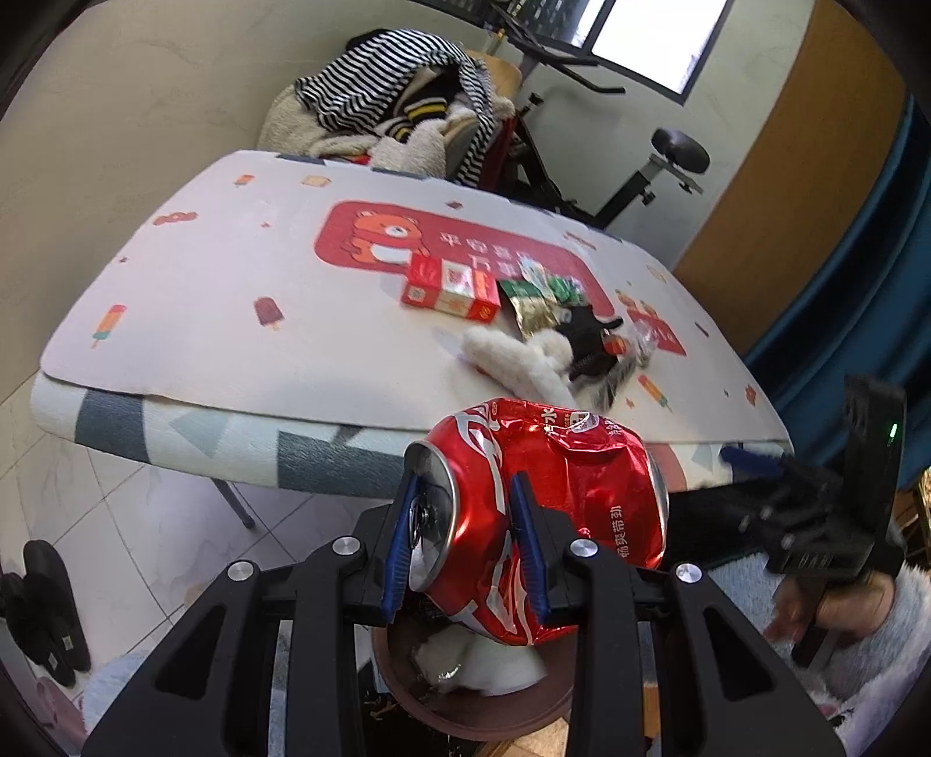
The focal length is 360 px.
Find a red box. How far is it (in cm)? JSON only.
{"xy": [441, 285], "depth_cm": 31.0}
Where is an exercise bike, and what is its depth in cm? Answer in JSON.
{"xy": [680, 156], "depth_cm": 75.2}
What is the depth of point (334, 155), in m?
0.706
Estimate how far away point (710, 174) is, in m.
0.915
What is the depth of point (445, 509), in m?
0.095
